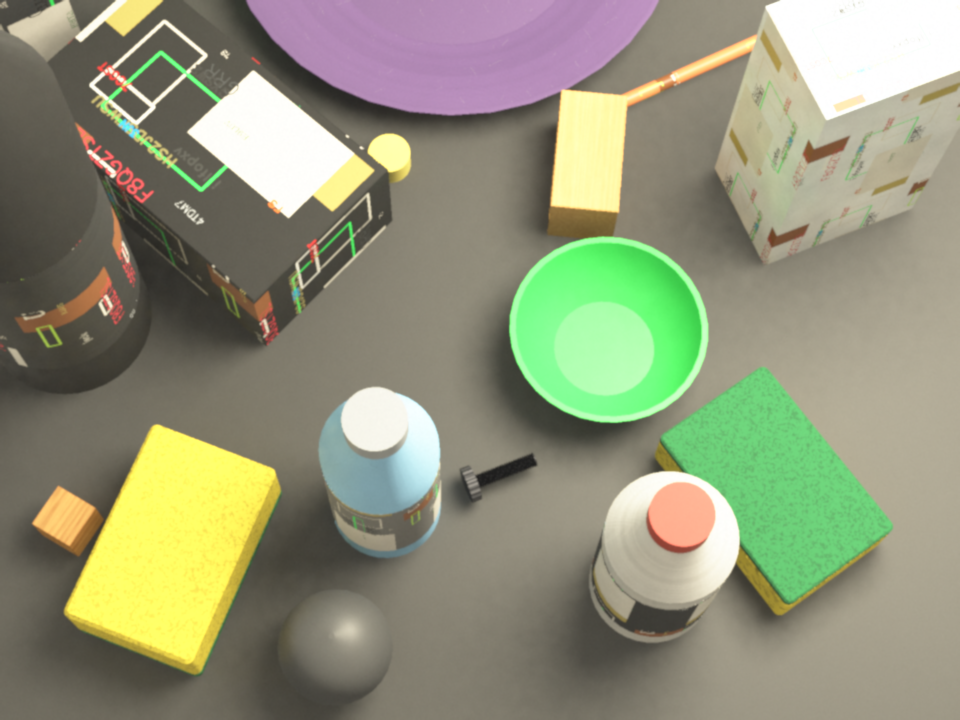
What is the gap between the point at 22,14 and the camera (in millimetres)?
953

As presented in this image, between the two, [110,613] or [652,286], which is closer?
[110,613]

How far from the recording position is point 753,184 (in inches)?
36.79

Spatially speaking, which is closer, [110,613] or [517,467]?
[110,613]

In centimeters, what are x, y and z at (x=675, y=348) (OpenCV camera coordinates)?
(10.5, -0.6, 93.6)

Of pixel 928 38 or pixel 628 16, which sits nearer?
pixel 928 38

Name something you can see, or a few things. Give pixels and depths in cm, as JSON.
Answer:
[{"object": "sponge", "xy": [175, 550], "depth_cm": 86.7}, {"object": "pen", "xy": [690, 71], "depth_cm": 100.0}]

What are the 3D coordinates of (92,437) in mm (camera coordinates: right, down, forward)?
(-206, 41, 928)

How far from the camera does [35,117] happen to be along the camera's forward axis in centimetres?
71.8

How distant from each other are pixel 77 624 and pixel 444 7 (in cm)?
41.0

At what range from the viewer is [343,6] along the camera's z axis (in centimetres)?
101.3

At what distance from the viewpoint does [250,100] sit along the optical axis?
0.924 m

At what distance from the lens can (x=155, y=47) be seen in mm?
934

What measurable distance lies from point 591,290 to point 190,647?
28.8cm

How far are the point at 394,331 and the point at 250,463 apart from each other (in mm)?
119

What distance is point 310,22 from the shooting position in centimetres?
100.0

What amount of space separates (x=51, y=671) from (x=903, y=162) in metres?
0.509

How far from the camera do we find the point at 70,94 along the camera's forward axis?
0.924m
